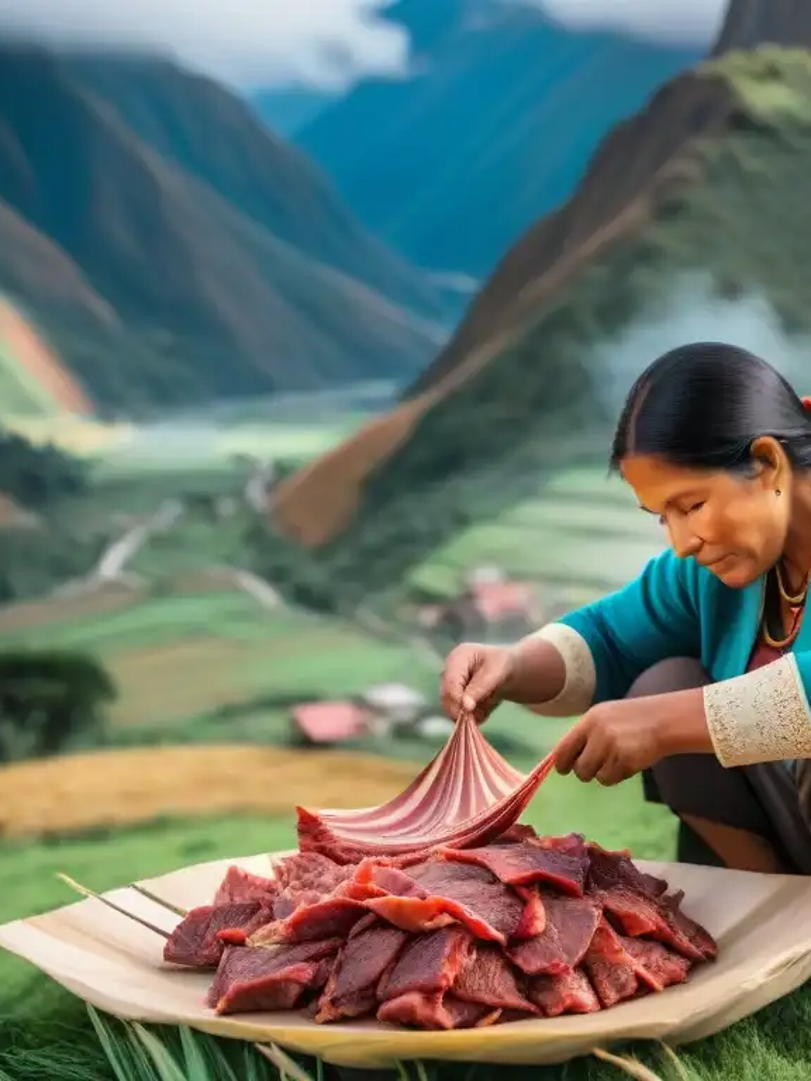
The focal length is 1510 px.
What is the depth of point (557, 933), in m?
2.32
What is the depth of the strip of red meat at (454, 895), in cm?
232.4
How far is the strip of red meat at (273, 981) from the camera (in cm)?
231.2
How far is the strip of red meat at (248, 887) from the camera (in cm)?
263.5
